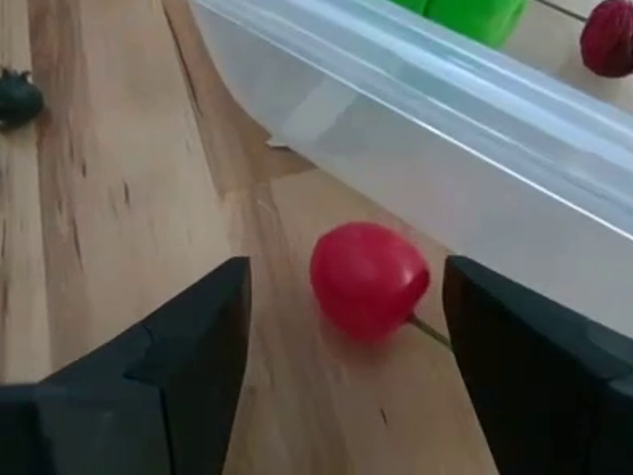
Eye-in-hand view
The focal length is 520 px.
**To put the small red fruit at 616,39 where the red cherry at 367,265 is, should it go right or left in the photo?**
left

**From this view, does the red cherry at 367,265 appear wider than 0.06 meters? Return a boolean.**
false

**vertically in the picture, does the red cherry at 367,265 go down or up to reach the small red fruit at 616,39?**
up

